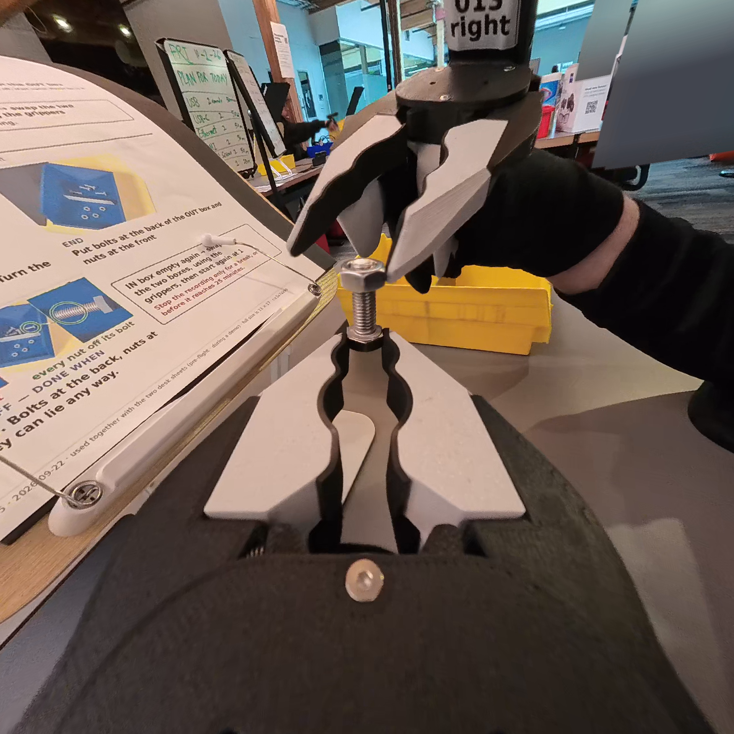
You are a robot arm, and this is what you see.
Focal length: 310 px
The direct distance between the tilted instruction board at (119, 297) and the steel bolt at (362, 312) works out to 16.6cm.
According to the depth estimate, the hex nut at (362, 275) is 11.2cm from the camera.
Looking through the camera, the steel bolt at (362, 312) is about 12.5cm away.
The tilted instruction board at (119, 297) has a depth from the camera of 19.1cm.
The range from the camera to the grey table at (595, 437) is 30.6cm.
